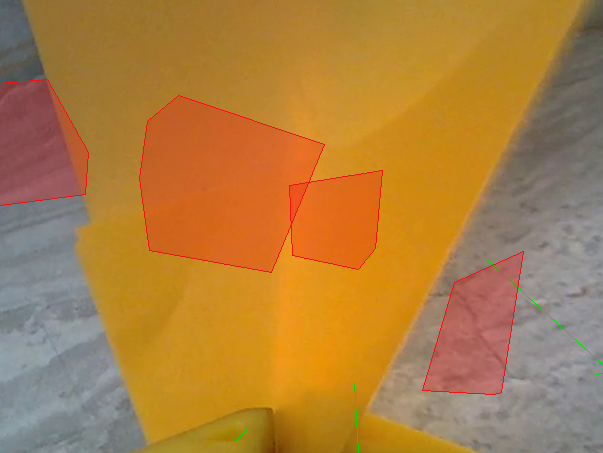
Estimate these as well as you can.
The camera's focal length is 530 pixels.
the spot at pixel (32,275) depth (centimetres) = 10
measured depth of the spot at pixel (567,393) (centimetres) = 10
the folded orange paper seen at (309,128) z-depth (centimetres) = 9
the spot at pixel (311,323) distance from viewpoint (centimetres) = 9
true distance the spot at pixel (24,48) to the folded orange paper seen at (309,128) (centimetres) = 5
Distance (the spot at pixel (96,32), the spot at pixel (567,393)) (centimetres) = 11
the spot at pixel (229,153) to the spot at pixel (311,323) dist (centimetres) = 3
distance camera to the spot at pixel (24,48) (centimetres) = 9
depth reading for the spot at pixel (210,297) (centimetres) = 9
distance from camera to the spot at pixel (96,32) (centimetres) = 9
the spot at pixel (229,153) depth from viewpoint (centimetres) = 9
